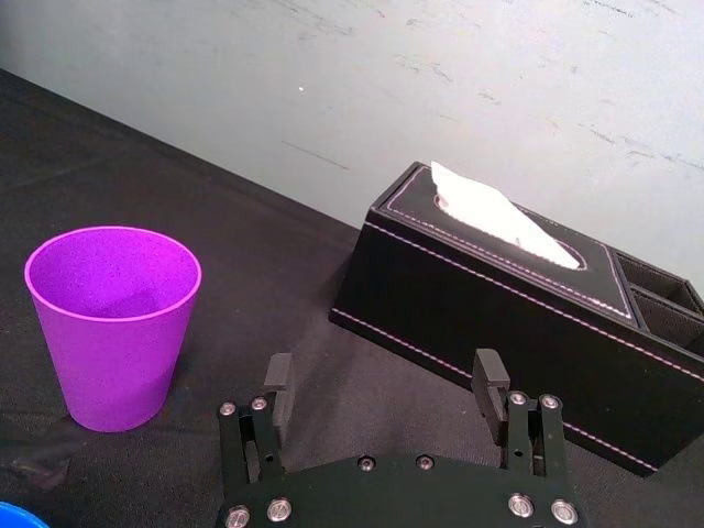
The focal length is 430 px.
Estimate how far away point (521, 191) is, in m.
0.619
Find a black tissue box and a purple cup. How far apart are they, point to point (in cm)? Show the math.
Black tissue box: at (605, 336), depth: about 24.6 cm
Purple cup: at (113, 288), depth: about 21.1 cm
Gap across the image: about 26.3 cm
Depth gap = 24.6 - 21.1 = 3.5 cm
Distance = sqrt(gap across the image^2 + depth gap^2) = sqrt(26.3^2 + 3.5^2) = 26.5 cm
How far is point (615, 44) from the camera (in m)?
0.508
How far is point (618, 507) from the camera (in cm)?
25.7
